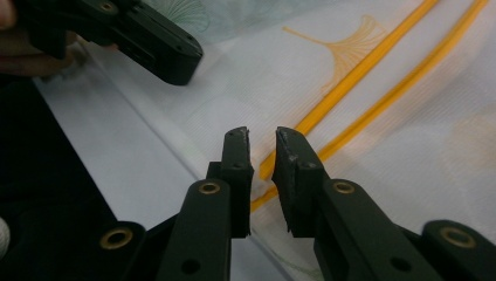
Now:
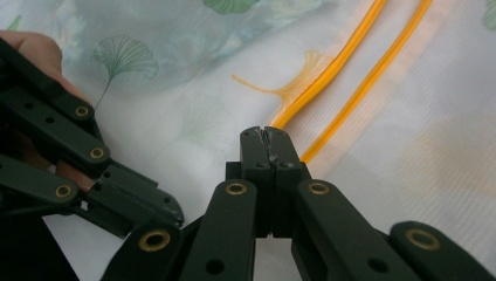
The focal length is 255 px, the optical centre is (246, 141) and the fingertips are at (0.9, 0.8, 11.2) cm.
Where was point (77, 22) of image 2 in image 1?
out of view
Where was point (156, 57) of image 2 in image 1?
[207, 12]
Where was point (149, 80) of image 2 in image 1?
[199, 33]
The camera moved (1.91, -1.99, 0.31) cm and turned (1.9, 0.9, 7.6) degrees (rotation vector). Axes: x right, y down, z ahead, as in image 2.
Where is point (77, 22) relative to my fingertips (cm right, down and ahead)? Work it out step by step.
In image 1: out of view, so can't triangulate
Depth: about 19.9 cm
Right of the camera: about -13.4 cm
Down from the camera: about -9.4 cm
Offset = (right, down, depth) - fingertips = (-13.4, -9.4, 19.9) - (0.9, 0.8, 11.2) = (-14.3, -10.2, 8.7) cm
Would closing now pinch that exact spot? no
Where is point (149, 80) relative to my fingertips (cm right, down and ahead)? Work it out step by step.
In image 1: (199, 33)
Lens distortion: small
With the camera's turn undone = (199, 33) rotated by (-1.9, -0.9, -7.6) degrees = (182, 50)
Parallax in x = 182 - 149 = 33 px
Pixels from centre = 182 - 246 = -64 px
Depth = (focal length * move right - pixels from centre * move ahead) / parallax = (255 * 1.91 - (-64) * 0.31) / 33 = (487.05 - (-19.84)) / 33 = 506.89 / 33 = 15.4 cm
Right of the camera = (x - centre x) * depth / focal length = (149 - 246) * 15.4 / 255 = -5.9 cm
Down from the camera = (y - centre y) * depth / focal length = (80 - 141) * 15.4 / 255 = -3.7 cm
Offset = (right, down, depth) - fingertips = (-5.9, -3.7, 15.4) - (0.9, 0.8, 11.2) = (-6.8, -4.5, 4.2) cm
Would closing now pinch that exact spot? no
